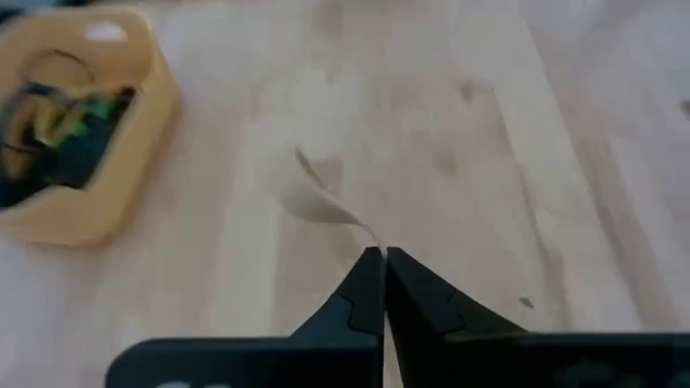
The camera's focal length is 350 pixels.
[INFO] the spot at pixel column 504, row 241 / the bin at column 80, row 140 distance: 13.4 inches
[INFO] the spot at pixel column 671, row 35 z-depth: 12.4 inches
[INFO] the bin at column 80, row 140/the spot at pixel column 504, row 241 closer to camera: The spot at pixel column 504, row 241
